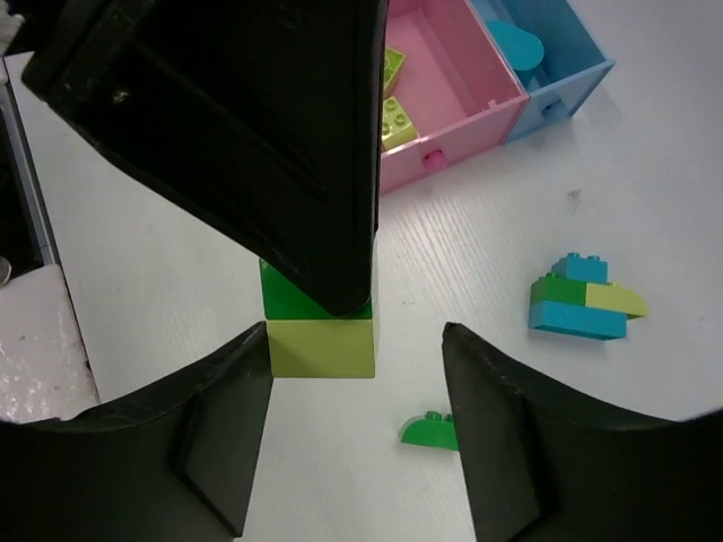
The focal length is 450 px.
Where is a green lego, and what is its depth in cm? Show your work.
Location: (430, 429)
Edges: (429, 446), (433, 413)
Apparent span = √((433 − 429)² + (446 − 413)²) = 33 px
Actual span ≈ 2.5 cm
Distance = focal length × actual span / apparent span = 450 × 2.5 / 33 = 34.1 cm
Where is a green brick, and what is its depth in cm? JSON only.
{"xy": [550, 288], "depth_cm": 33.9}
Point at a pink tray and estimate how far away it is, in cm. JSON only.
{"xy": [458, 90], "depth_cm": 41.0}
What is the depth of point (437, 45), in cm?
41.9
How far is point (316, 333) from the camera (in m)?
0.130
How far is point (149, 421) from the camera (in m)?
0.069
